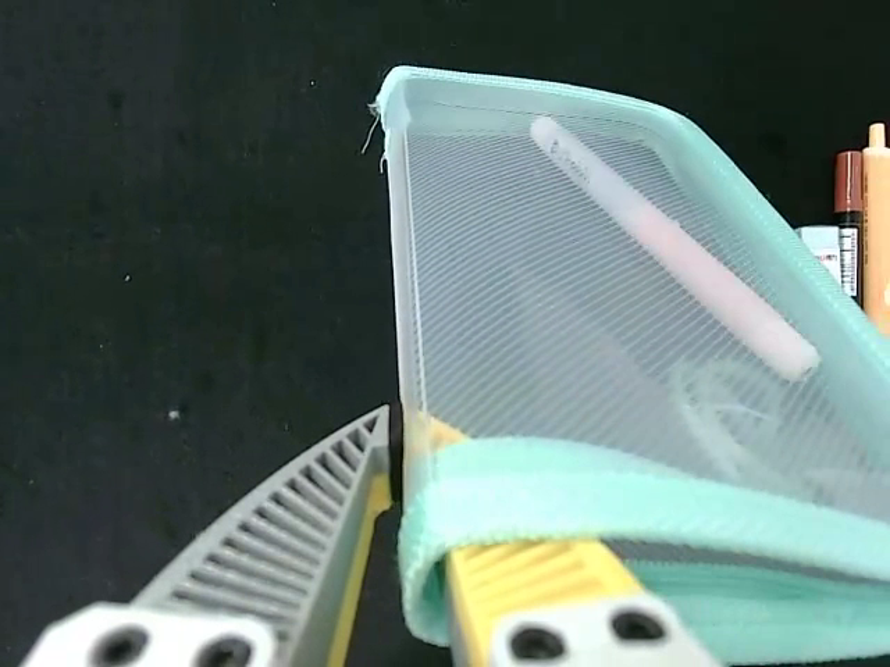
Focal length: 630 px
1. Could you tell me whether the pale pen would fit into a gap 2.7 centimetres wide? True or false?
true
